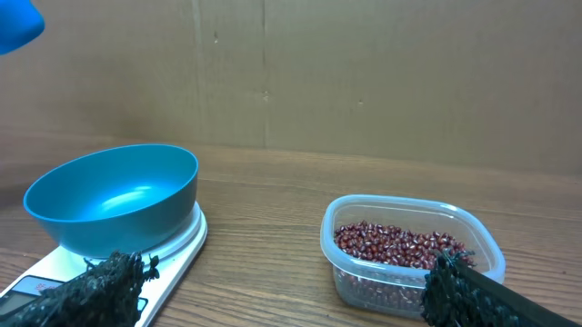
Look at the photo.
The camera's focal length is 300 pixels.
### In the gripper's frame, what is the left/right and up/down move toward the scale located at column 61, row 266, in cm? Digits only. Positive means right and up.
[-24.0, -15.6]

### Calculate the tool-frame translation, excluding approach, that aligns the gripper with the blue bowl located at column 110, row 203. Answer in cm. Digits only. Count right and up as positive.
[-23.0, -13.4]

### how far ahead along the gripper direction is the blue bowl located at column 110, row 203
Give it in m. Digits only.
0.246

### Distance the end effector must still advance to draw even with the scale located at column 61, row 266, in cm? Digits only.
16.0

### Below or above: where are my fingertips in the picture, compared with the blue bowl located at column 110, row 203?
below

